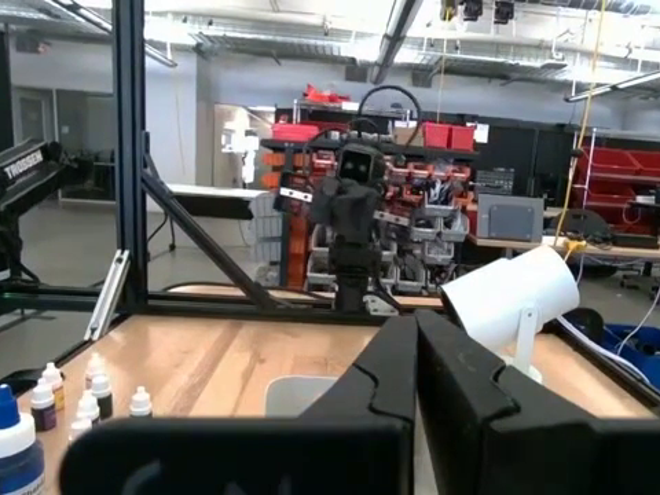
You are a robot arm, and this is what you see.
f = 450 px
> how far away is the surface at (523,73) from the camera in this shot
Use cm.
457.6 cm, roughly.
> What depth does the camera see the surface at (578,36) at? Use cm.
415.7 cm from the camera.
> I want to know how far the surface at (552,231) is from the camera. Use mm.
The depth is 2452 mm.
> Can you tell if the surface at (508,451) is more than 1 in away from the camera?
yes
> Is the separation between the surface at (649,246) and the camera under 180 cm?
no
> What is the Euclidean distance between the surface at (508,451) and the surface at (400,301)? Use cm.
I'd say 80.4 cm.
